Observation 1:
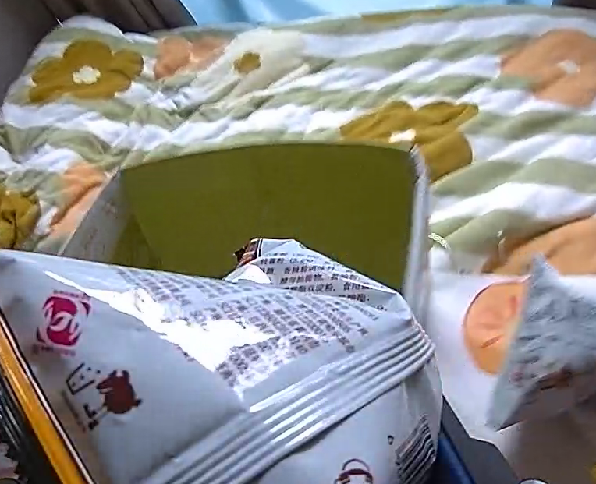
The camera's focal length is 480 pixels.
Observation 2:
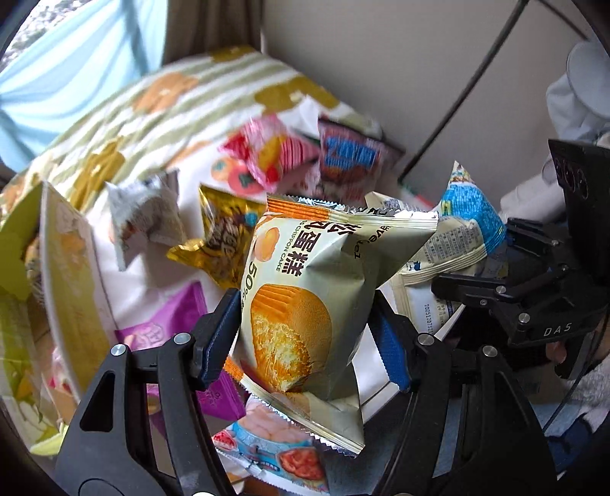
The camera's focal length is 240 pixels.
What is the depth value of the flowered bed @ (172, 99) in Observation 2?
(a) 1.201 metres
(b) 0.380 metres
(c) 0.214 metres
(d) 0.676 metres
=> d
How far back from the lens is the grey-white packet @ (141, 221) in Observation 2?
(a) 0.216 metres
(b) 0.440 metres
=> a
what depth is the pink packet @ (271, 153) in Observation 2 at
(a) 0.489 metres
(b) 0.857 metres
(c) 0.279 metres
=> c
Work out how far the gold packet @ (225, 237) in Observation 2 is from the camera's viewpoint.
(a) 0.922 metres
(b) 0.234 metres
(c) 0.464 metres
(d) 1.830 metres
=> b
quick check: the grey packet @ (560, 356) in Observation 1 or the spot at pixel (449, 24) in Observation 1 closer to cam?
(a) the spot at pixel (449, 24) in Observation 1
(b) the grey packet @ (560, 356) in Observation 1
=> b
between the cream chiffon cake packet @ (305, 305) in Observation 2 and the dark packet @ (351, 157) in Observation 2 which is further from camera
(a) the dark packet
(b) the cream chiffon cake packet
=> a
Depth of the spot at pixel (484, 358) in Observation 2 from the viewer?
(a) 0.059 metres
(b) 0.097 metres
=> a
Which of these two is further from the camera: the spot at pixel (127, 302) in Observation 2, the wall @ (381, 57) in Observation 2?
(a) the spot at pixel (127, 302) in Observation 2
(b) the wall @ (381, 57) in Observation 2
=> b
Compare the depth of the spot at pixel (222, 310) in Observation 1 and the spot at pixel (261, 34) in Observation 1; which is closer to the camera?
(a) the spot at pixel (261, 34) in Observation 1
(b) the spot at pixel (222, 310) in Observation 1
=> b
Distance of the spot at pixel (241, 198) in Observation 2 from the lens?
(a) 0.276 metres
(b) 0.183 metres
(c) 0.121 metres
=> a
